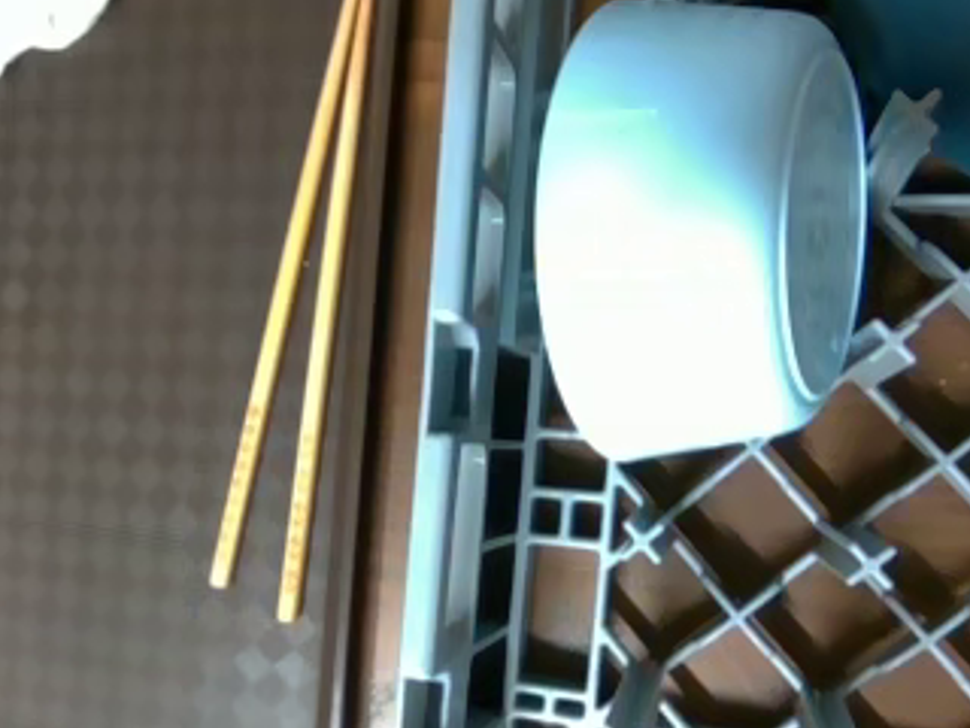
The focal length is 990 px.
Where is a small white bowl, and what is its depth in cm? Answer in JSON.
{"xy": [701, 156], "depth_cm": 20.2}
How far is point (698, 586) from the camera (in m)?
0.329
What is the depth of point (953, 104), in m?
0.234
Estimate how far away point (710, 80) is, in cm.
20.7
